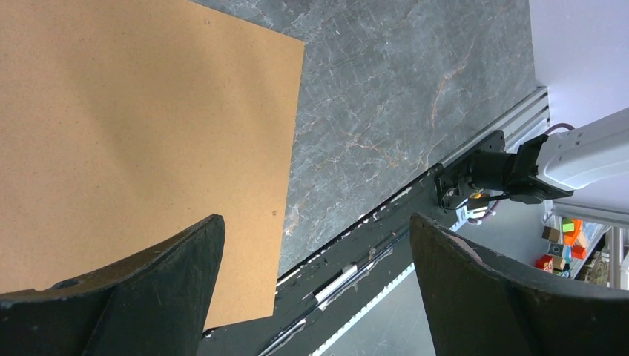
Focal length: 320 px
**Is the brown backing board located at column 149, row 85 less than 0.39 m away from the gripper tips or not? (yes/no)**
yes

